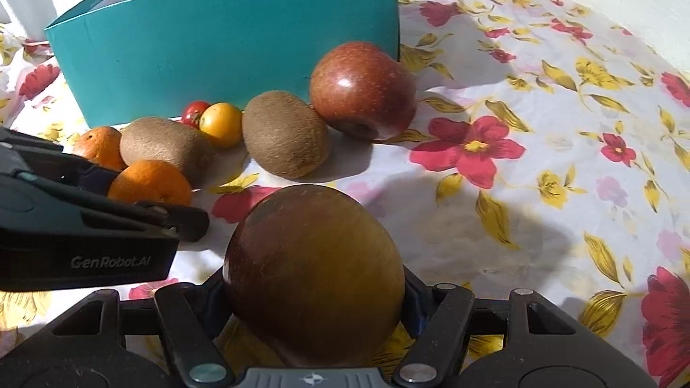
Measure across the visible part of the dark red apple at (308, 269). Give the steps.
True span ≈ 5.5 cm
Opposite edges: (247, 215), (385, 339)
Span in pixels = sqrt((385 - 247)^2 + (339 - 215)^2) = 186 px
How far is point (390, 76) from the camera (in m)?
0.193
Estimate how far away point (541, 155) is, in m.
0.211
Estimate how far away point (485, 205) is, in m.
0.188
